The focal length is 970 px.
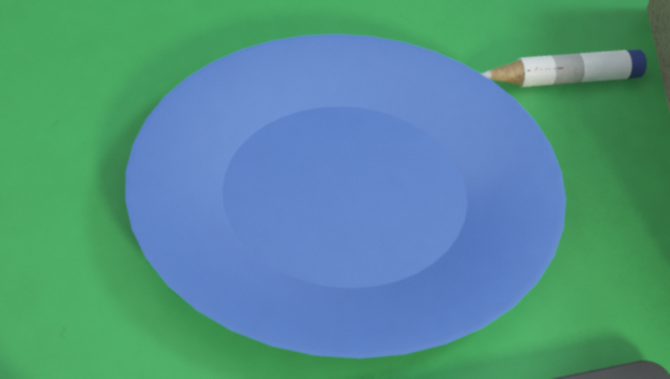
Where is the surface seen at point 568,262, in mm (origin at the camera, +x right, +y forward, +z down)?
(113, 467, 35)

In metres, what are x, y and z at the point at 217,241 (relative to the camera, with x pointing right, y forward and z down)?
(-0.055, 0.455, 0.024)

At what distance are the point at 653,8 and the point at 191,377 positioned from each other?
368mm

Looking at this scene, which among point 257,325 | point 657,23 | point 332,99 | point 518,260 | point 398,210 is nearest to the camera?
point 257,325

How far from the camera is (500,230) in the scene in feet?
1.523

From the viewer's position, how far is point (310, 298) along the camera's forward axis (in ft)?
1.426

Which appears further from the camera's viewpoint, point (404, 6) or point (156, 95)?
point (404, 6)

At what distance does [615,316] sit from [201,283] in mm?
191

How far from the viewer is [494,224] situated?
46.8cm

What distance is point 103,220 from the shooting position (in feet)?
1.545

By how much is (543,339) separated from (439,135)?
0.131m

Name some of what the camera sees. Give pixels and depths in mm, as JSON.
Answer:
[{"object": "marker", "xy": [572, 68], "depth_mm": 544}]

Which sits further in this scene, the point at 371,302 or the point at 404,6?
the point at 404,6

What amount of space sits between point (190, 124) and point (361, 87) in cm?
9.8

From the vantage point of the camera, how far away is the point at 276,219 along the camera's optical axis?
47.1cm

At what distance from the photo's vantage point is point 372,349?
1.339 ft

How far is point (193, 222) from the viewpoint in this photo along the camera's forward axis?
0.460 metres

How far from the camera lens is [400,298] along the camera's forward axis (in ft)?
1.434
